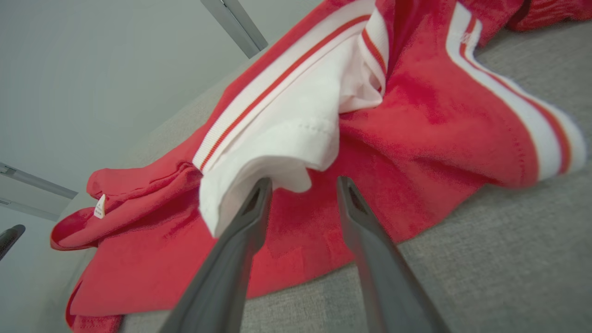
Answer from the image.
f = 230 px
<question>In this picture, how far from the camera is the spot at (64, 317), in cm?</question>
<answer>24.2 centimetres.</answer>
<question>Distance of the spot at (166, 43) from camera < 40 centimetres?</question>
<answer>No.</answer>
<question>The spot at (63, 55) and the spot at (57, 118): which one is nearer to the camera?</question>
<answer>The spot at (63, 55).</answer>
<question>I'd like to know the distance between the spot at (166, 43) and the spot at (89, 126). (in cm)</question>
<answer>39.6 centimetres.</answer>
<question>Tell me the distance from the camera to the spot at (344, 32). (in cm)</question>
<answer>12.1 centimetres.</answer>
<question>quick check: the spot at (448, 255) or the spot at (89, 126) closer to cam?</question>
<answer>The spot at (448, 255).</answer>
<question>Estimate how far the spot at (448, 255) lies from the spot at (64, 317) in the physical scene. (in cm)</question>
<answer>38.7 centimetres.</answer>
<question>Now find how far the spot at (57, 118) is from the spot at (344, 32). (in cm)</question>
<answer>91.8 centimetres.</answer>
